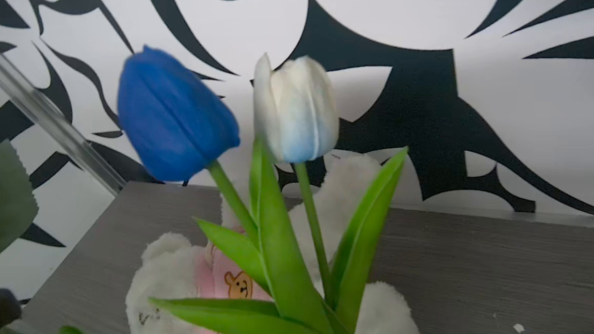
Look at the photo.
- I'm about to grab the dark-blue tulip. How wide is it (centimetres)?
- 2.9 centimeters
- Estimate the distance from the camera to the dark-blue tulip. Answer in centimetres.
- 10.8 centimeters
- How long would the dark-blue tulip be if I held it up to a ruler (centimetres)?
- 4.0 centimeters
